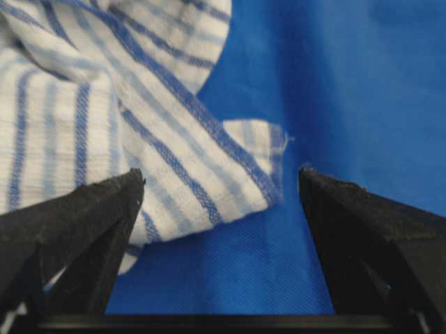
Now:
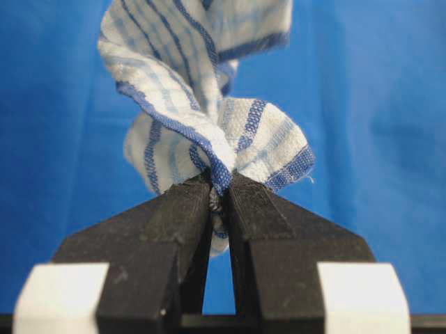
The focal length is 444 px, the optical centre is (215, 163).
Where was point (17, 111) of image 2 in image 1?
out of view
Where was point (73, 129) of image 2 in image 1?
out of view
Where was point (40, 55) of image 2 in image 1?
out of view
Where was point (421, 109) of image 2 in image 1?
out of view
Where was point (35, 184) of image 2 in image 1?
out of view
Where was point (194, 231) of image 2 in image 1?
on the gripper
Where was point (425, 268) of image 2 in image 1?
out of view
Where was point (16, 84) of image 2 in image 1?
out of view
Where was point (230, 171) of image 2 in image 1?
moved
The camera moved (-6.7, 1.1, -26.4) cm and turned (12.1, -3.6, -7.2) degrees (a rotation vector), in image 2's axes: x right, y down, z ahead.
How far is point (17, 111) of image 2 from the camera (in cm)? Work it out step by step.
Same point in image 1: out of view, so can't triangulate
Depth ~ 54.2 cm
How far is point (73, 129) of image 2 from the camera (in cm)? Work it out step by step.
Same point in image 1: out of view, so can't triangulate
Depth ~ 52.9 cm
